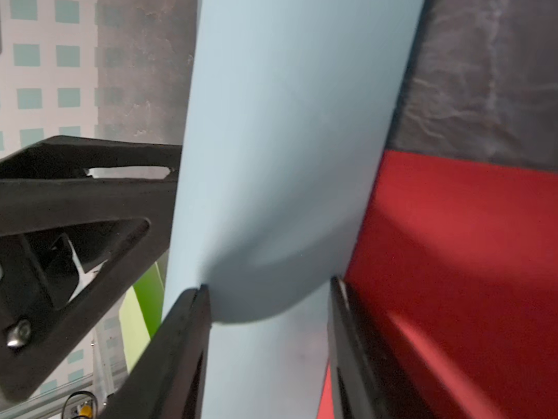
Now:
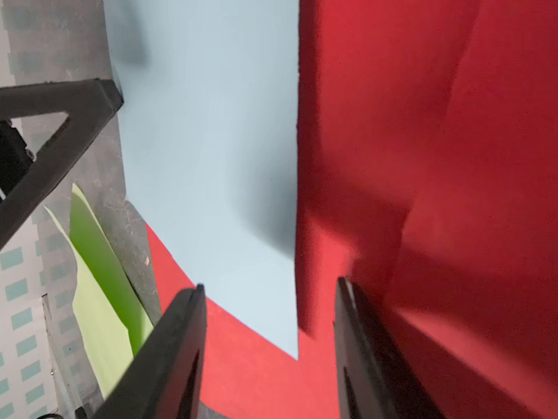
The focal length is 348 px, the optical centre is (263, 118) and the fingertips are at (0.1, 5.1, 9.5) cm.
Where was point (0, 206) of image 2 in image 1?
[69, 314]
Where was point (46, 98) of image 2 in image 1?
[129, 203]
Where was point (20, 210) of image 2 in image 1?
[87, 321]
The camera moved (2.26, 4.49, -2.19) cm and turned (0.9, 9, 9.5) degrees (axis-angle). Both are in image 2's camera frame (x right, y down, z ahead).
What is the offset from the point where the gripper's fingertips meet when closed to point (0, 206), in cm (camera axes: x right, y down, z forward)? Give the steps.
In image 1: (69, 314)
Lens distortion: small
Corrected for the turn = (69, 314) rotated by (-0.9, -9, -9.5) degrees = (29, 379)
Parallax in y = 379 - 206 = 173 px
Pixels from centre = 379 - 118 = 261 px
Depth = (focal length * move down - pixels from centre * move ahead) / parallax = (348 * 4.49 - 261 * (-2.19)) / 173 = (1562.52 - (-571.59)) / 173 = 2134.11 / 173 = 12.3 cm
Right of the camera: about -9.3 cm
Down from the camera: about 2.9 cm
Offset = (right, down, depth) - fingertips = (-9.3, 2.9, 12.3) - (0.1, 5.1, 9.5) = (-9.4, -2.2, 2.8) cm
If I closed now, would that point be between the fingertips? no
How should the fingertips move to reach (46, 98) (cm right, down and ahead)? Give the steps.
In image 1: (129, 203)
Lens distortion: small
Corrected for the turn = (129, 203) rotated by (-0.9, -9, -9.5) degrees = (79, 243)
Parallax in y = 243 - 98 = 145 px
Pixels from centre = 243 - 118 = 125 px
Depth = (focal length * move down - pixels from centre * move ahead) / parallax = (348 * 4.49 - 125 * (-2.19)) / 145 = (1562.52 - (-273.75)) / 145 = 1836.27 / 145 = 12.7 cm
Right of the camera = (x - centre x) * depth / focal length = (46 - 263) * 12.7 / 348 = -7.9 cm
Down from the camera = (y - centre y) * depth / focal length = (98 - 118) * 12.7 / 348 = -0.7 cm
Offset = (right, down, depth) - fingertips = (-7.9, -0.7, 12.7) - (0.1, 5.1, 9.5) = (-8.0, -5.8, 3.2) cm
If I closed now, would that point be between the fingertips? no
